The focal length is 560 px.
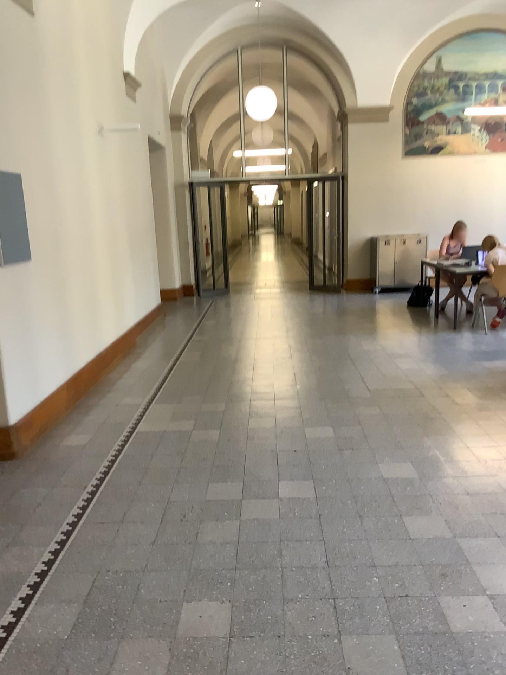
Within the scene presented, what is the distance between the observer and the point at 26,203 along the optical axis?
3.89 metres

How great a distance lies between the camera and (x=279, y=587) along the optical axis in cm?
230

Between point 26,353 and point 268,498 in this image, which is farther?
point 26,353

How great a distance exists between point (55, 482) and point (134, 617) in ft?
4.46

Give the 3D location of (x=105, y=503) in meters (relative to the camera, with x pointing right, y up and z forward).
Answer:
(-0.80, -0.94, 3.05)

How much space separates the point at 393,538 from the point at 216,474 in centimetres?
114

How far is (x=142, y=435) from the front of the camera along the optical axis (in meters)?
3.98

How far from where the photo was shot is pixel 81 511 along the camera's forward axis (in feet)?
9.74

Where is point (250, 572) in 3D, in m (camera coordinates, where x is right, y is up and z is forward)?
(-0.01, -1.04, 2.40)

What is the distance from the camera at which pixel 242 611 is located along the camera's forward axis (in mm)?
2176

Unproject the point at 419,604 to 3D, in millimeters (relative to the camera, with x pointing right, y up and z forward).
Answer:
(648, -1061, 2172)

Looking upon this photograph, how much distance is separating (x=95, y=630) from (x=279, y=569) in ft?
2.55

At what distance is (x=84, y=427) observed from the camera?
13.8 ft

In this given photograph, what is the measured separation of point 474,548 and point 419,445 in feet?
3.71

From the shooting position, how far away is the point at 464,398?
442 cm

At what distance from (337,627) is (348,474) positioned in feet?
4.11

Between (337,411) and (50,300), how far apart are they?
2373 millimetres

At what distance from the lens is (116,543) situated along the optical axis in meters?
2.68

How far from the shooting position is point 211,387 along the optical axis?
4961 mm
